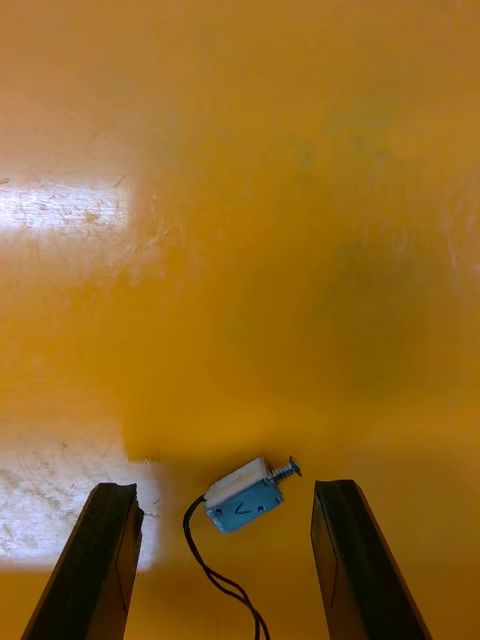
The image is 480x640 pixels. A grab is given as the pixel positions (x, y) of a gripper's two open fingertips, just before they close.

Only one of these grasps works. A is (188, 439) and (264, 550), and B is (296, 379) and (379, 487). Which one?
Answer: A

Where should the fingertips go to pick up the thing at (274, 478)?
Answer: [[220, 441], [280, 523]]

